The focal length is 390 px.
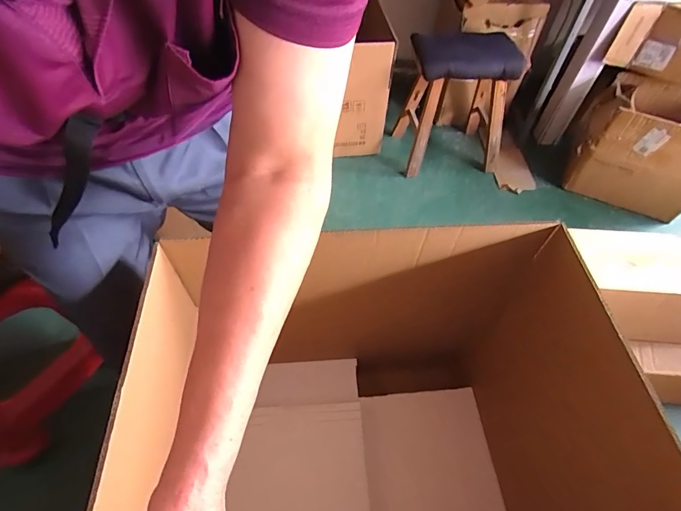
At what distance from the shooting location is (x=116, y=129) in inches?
14.84

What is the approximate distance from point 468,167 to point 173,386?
3.895ft

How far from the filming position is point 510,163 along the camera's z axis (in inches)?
50.34

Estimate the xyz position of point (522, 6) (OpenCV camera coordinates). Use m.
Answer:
(0.585, -0.802, 1.262)

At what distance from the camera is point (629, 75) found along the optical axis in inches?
46.84

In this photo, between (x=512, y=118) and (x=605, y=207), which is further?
(x=512, y=118)

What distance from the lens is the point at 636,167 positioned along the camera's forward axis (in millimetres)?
1110

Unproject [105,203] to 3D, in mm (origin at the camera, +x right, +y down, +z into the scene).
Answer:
(-292, -65, 487)

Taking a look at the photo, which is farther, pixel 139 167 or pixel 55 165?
pixel 139 167

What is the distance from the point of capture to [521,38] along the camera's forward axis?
4.247 ft

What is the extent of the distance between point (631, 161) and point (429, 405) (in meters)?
0.908

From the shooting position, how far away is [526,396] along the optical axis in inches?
28.24

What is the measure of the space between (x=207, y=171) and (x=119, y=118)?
142mm

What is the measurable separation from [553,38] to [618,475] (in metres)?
1.491

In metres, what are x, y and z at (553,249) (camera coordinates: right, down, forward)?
(0.311, -0.008, 0.573)

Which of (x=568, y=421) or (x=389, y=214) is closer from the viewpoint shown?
(x=568, y=421)

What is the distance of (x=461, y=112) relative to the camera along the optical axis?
4.791 ft

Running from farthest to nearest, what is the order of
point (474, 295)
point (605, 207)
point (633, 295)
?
point (605, 207) → point (633, 295) → point (474, 295)

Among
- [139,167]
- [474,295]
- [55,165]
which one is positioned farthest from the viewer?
[474,295]

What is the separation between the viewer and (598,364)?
522mm

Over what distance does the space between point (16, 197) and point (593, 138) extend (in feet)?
4.355

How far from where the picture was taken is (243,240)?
289 millimetres

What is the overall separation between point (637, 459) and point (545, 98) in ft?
4.116
